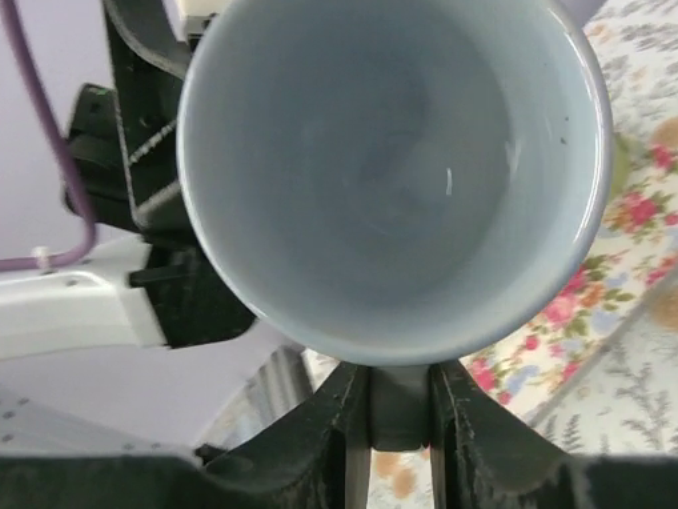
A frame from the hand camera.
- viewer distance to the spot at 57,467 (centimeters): 4
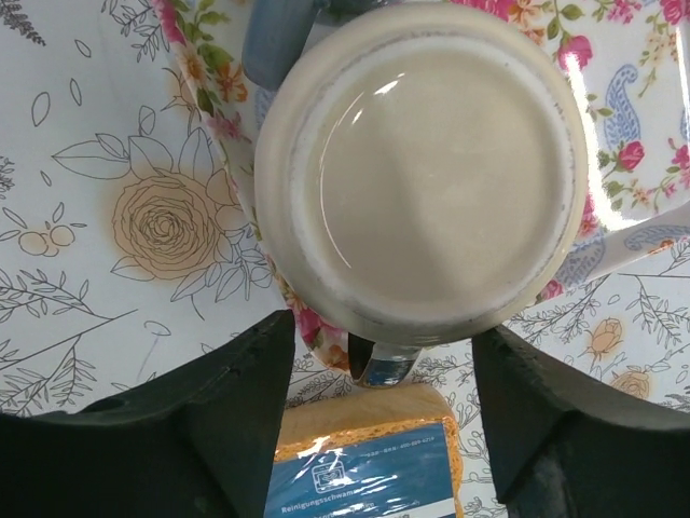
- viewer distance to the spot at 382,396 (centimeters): 20
